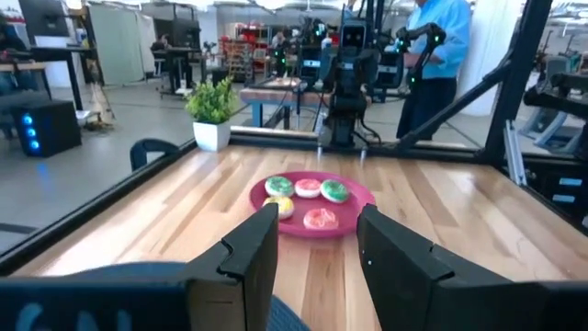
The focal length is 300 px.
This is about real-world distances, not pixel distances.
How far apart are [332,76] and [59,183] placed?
273.6 cm

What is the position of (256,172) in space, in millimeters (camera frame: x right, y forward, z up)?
(-89, 671, -8)

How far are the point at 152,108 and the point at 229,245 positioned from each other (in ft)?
17.537

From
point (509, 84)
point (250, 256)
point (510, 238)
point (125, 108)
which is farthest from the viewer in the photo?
point (125, 108)

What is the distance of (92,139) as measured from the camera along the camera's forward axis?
348.1 centimetres

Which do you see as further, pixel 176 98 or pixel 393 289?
pixel 176 98

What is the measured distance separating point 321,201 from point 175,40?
460.1cm

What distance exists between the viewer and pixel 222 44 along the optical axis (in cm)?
427.8

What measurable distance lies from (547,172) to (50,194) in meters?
2.906

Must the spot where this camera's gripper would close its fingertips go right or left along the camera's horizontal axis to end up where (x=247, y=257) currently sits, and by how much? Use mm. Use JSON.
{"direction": "left", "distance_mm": 21}

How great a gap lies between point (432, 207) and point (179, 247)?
1.420ft

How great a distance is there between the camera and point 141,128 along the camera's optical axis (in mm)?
3812

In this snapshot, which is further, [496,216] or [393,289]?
[496,216]

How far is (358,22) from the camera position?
575 millimetres

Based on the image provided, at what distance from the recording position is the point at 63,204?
2.103 meters

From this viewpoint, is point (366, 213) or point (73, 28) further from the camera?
point (73, 28)

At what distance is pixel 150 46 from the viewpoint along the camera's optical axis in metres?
4.590

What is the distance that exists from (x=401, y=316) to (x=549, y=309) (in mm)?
42

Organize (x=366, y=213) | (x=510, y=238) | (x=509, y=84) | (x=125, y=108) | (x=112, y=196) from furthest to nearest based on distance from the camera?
(x=125, y=108)
(x=509, y=84)
(x=112, y=196)
(x=510, y=238)
(x=366, y=213)

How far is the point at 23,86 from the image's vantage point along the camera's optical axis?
331.4 cm

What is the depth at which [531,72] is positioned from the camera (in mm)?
706

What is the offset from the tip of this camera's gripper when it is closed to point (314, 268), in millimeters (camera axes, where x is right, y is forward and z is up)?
(13, 265, -107)

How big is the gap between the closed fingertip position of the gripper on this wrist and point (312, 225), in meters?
0.340

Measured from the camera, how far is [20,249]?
36.5 cm

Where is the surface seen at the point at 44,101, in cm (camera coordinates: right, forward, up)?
(-259.9, 303.5, 69.5)

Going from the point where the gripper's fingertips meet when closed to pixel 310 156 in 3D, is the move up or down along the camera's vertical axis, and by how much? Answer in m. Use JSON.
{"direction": "up", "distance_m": 0.052}

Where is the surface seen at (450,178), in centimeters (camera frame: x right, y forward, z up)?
(35.6, 68.3, -2.3)
